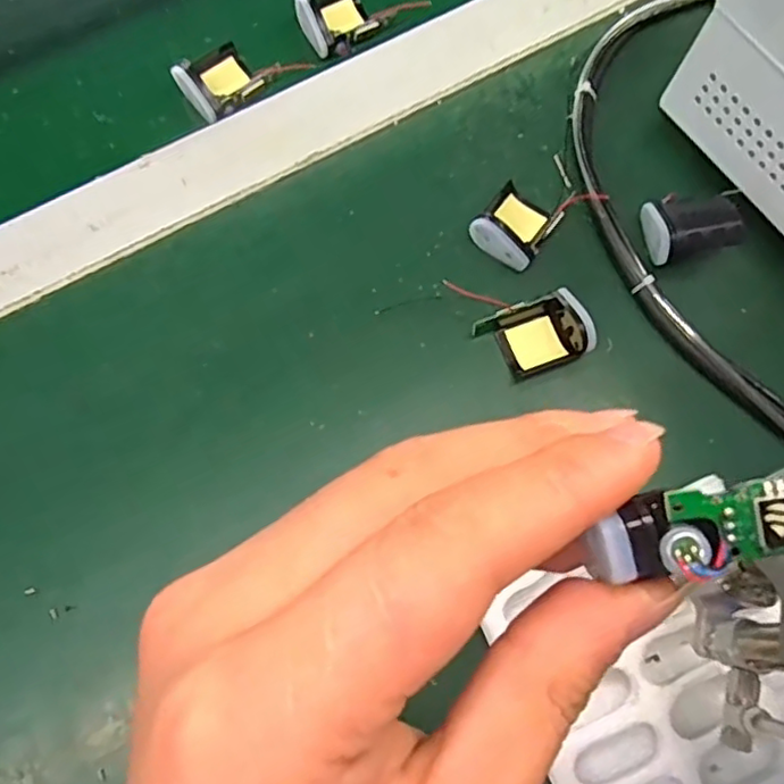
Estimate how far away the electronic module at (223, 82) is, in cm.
39.1
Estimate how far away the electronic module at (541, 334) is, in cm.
34.4
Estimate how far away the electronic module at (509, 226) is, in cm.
36.1
